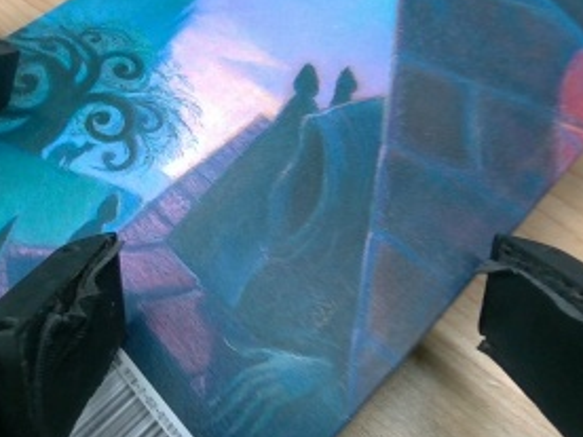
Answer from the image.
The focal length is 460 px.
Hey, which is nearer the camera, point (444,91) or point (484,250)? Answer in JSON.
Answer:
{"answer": "point (484,250)"}
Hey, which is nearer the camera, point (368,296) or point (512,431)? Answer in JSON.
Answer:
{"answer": "point (368,296)"}
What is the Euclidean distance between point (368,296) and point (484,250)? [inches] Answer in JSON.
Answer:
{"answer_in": 1.1}
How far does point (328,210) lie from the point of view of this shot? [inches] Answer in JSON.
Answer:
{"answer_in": 4.0}
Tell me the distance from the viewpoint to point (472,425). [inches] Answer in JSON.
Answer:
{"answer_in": 4.6}
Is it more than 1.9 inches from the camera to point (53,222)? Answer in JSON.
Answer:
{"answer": true}
